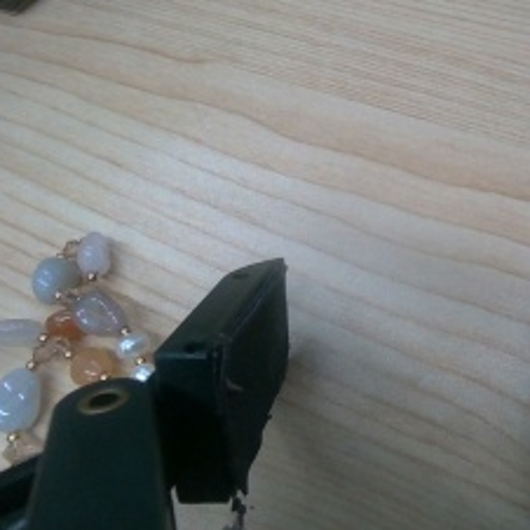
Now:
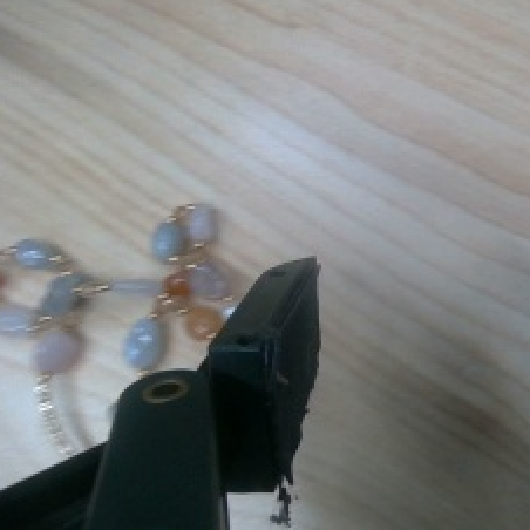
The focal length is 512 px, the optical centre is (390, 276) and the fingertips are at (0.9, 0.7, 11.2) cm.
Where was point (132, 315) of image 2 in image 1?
[2, 369]
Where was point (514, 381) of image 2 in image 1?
[481, 385]
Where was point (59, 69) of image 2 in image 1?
out of view
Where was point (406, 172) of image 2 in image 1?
[329, 179]
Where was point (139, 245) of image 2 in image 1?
[22, 290]
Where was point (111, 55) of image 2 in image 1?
[2, 106]
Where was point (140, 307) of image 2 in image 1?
[13, 358]
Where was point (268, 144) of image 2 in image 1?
[176, 170]
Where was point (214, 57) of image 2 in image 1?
[117, 97]
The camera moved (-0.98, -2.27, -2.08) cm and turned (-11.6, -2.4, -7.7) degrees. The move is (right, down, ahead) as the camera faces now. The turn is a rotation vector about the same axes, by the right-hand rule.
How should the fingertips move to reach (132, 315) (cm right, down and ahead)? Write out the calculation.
Same point in image 1: (2, 369)
Lens distortion: small
Corrected for the turn = (2, 369) rotated by (11.6, 2.4, 7.7) degrees = (35, 214)
Parallax in y = 214 − 315 = -101 px
Pixels from centre = 214 − 276 = -62 px
Depth = (focal length × move down − pixels from centre × move ahead) ÷ parallax = (512 × (-2.27) − (-62) × (-2.08)) ÷ (-101) = (-1162.24 − 128.96) ÷ (-101) = -1291.2 ÷ (-101) = 12.8 cm
Right of the camera = (x − centre x) × depth ÷ focal length = (132 − 390) × 12.8 ÷ 512 = -6.5 cm
Down from the camera = (y − centre y) × depth ÷ focal length = (315 − 276) × 12.8 ÷ 512 = 1.0 cm
From the fingertips = (right, down, depth) − fingertips = (-6.5, 1.0, 12.8) − (0.9, 0.7, 11.2) = (-7.4, 0.3, 1.6) cm
If I closed now, would that point be between the fingertips? no
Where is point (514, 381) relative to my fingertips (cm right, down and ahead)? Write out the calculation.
Same point in image 1: (481, 385)
Lens distortion: small
Corrected for the turn = (481, 385) rotated by (11.6, 2.4, 7.7) degrees = (492, 293)
Parallax in y = 293 − 381 = -88 px
Pixels from centre = 293 − 276 = 17 px
Depth = (focal length × move down − pixels from centre × move ahead) ÷ parallax = (512 × (-2.27) − 17 × (-2.08)) ÷ (-88) = (-1162.24 − (-35.36)) ÷ (-88) = -1126.88 ÷ (-88) = 12.8 cm
Right of the camera = (x − centre x) × depth ÷ focal length = (514 − 390) × 12.8 ÷ 512 = 3.1 cm
Down from the camera = (y − centre y) × depth ÷ focal length = (381 − 276) × 12.8 ÷ 512 = 2.6 cm
From the fingertips = (right, down, depth) − fingertips = (3.1, 2.6, 12.8) − (0.9, 0.7, 11.2) = (2.2, 1.9, 1.6) cm
If I closed now, would that point be between the fingertips? no
